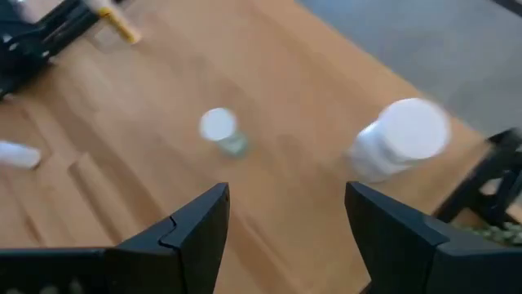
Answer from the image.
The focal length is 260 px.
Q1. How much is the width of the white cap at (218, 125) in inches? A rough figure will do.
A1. about 1 inch

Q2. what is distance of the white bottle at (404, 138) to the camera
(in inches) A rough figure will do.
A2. about 6 inches

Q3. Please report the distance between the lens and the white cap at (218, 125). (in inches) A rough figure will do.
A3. about 8 inches

